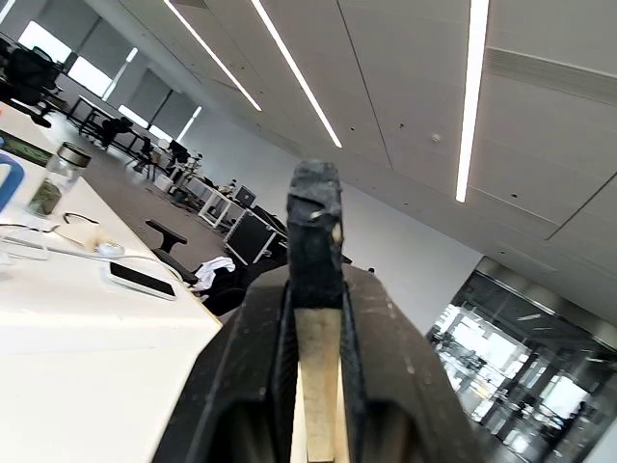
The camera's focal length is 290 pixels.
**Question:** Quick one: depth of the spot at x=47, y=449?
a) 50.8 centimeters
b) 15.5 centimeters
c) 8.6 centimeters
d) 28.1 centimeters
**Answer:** d

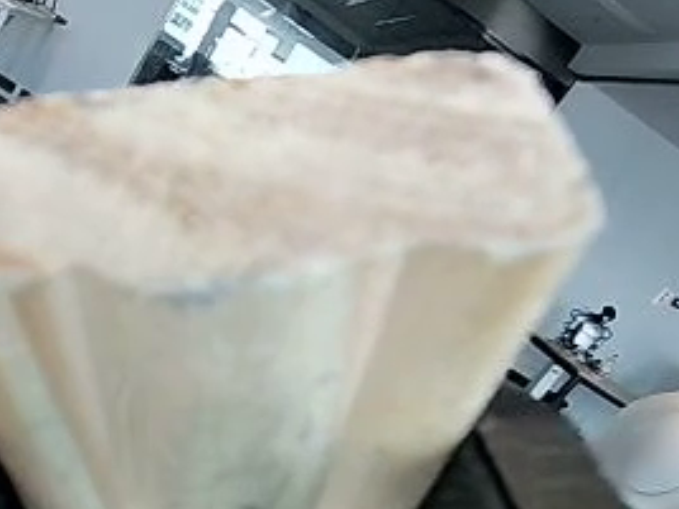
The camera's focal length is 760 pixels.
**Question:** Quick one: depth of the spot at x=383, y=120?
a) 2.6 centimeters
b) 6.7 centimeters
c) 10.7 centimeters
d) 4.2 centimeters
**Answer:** b

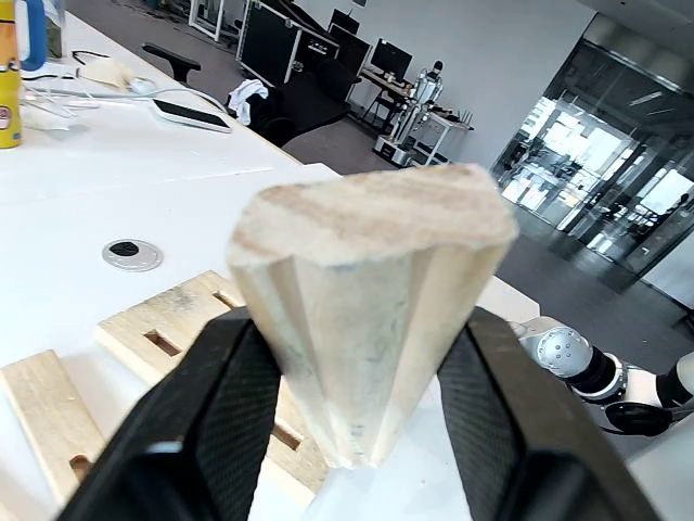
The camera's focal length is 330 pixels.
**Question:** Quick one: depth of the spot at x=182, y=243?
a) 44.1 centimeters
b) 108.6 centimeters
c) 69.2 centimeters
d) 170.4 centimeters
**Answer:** a

